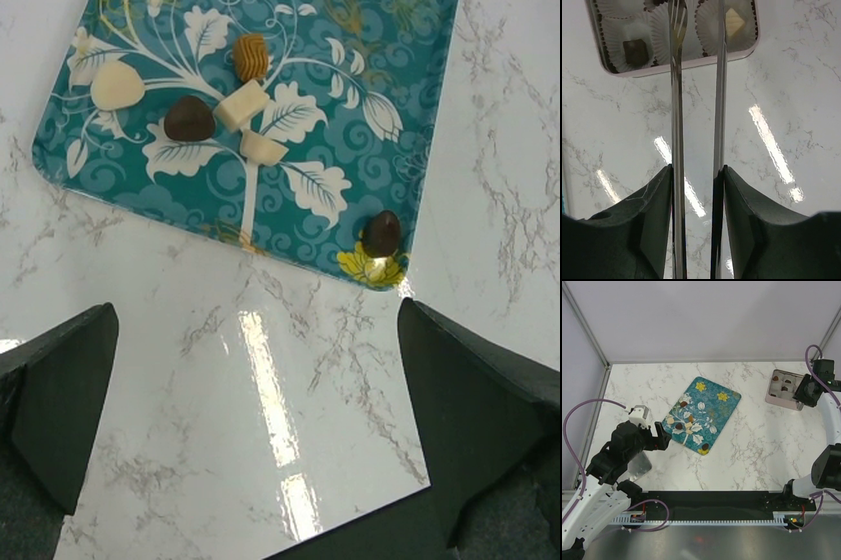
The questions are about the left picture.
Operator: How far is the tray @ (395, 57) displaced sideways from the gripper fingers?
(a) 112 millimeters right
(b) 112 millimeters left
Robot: a
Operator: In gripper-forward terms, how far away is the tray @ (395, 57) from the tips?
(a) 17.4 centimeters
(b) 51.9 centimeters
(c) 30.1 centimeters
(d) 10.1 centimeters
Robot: c
